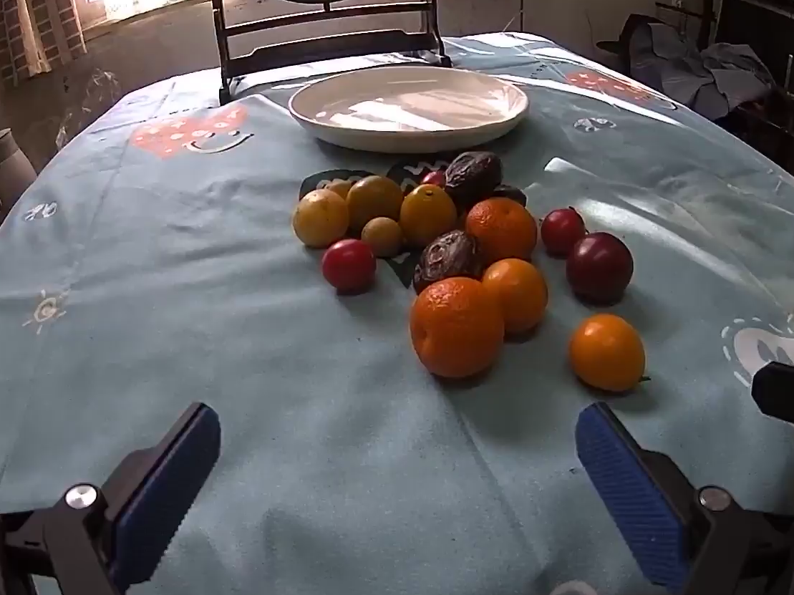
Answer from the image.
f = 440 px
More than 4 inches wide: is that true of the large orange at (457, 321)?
nope
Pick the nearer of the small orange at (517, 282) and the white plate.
the small orange
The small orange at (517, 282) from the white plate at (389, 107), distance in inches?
13.5 inches
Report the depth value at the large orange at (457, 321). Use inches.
7.3 inches
